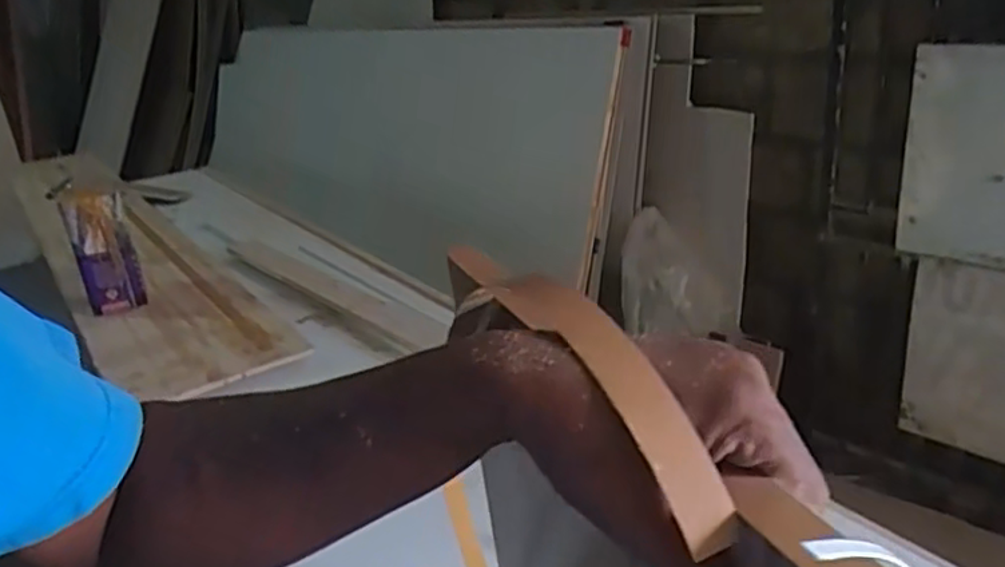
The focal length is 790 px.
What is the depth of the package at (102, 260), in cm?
158.7
